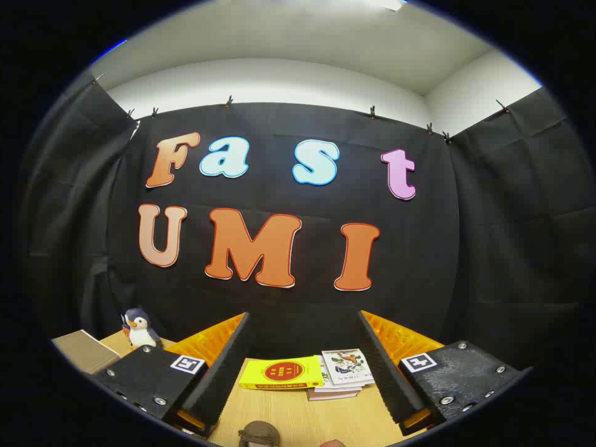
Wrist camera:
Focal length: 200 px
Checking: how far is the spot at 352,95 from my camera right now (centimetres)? 117.5 centimetres
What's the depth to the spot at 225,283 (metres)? 0.802 metres
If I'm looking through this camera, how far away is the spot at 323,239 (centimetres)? 84.5 centimetres
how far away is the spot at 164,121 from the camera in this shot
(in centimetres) 94.9 centimetres
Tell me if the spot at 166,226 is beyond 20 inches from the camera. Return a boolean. True
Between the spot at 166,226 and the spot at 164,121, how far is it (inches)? 32.1 inches
